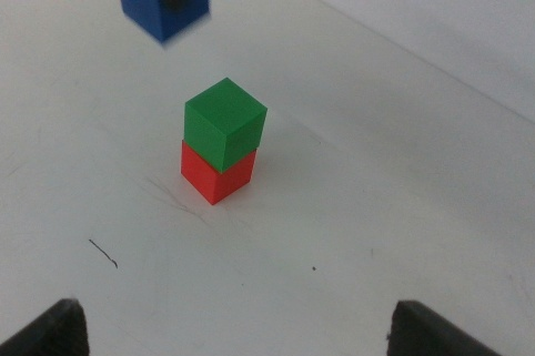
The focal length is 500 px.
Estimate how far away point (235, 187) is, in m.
0.490
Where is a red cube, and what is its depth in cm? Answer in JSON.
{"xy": [214, 183], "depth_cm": 45.7}
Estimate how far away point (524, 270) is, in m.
0.472
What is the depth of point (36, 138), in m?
0.513
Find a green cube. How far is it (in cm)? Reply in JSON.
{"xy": [224, 115], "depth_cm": 40.8}
